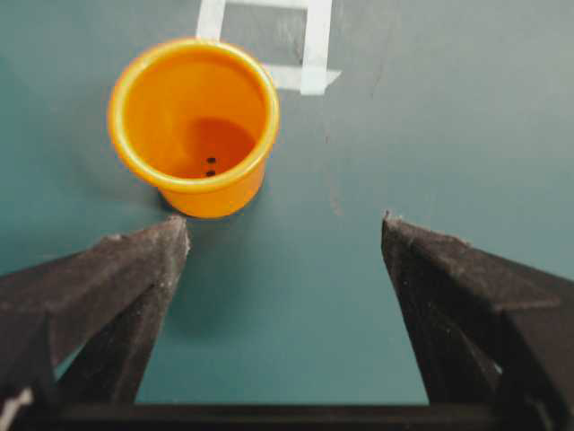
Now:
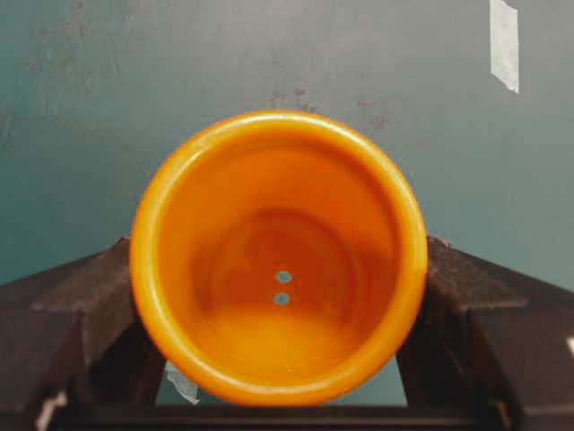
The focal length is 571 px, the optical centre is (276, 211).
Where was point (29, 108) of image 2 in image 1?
out of view
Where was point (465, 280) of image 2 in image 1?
on the gripper
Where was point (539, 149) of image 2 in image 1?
out of view
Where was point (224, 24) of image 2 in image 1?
out of view
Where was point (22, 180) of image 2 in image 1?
out of view
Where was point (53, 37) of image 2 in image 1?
out of view
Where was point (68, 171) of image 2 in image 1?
out of view
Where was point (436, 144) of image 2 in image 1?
out of view
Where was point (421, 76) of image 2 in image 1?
out of view
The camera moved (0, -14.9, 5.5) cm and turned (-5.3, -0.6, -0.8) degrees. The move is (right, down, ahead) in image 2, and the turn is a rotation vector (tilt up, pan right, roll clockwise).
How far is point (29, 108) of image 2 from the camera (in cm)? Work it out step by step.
In image 1: out of view, so can't triangulate
Depth by eye ≈ 23.1 cm
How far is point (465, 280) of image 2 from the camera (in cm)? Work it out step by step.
In image 1: it moves with the camera, so can't triangulate
Depth by eye ≈ 9.6 cm
